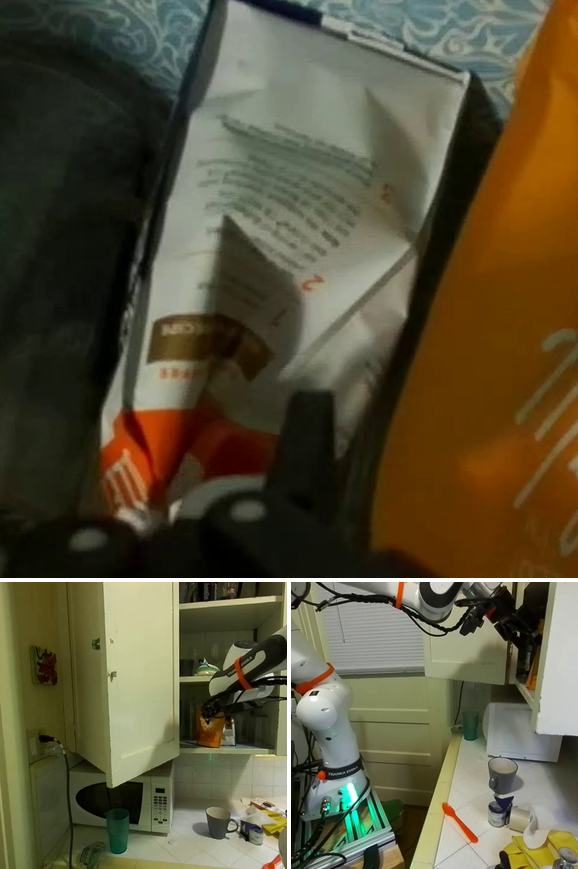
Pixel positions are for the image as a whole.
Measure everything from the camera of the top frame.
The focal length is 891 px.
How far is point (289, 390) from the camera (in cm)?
21.7
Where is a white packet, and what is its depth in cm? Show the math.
Position in the image: (298, 196)
Opposite edges: (141, 238), (402, 323)
Apparent span = √((402 − 141)² + (323 − 238)²) = 274 px
True span ≈ 6.6 cm
Depth = focal length × true span ÷ apparent span = 891 × 6.6 ÷ 274 = 21.5 cm
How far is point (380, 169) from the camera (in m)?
0.221
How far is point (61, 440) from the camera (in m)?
0.240
